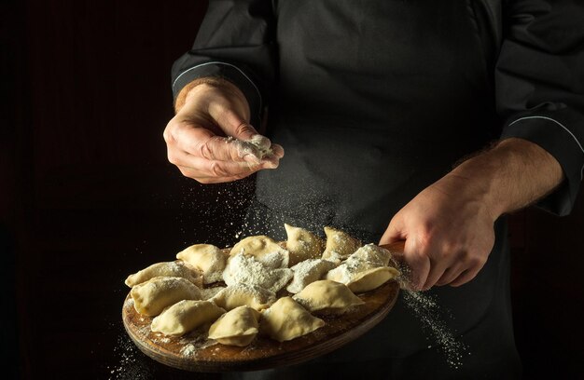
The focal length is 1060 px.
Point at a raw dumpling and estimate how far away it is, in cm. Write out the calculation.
Pixel: (164, 273)
Endpoints: (128, 276), (196, 272)
Size in the image = √((196 − 128)² + (276 − 272)²) = 68 px
True size ≈ 7.3 cm
Distance from the camera = focal length × true size ÷ size in the image = 1060 × 7.3 ÷ 68 = 113.8 cm
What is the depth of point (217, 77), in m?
1.39
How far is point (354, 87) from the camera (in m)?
1.35
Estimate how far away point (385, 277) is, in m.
1.08
